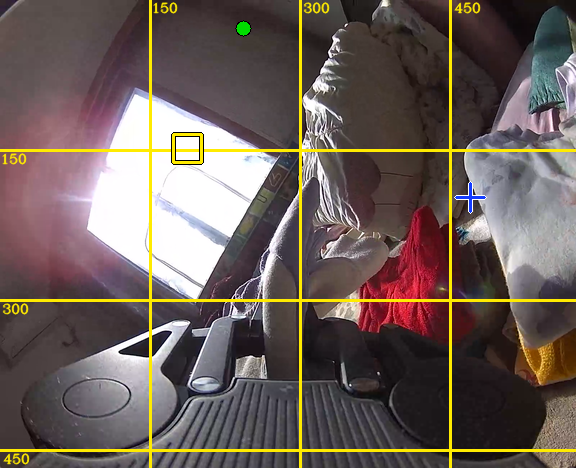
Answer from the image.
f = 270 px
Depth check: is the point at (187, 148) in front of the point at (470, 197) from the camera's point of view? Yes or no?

No

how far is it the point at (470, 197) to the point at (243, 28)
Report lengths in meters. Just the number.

1.69

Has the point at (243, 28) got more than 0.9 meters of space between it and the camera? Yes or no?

Yes

